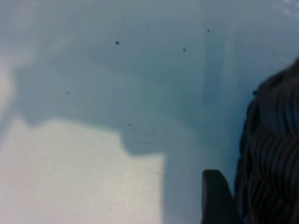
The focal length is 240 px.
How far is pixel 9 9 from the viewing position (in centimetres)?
13.5

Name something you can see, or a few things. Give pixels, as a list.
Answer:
- wicker wall (273, 154)
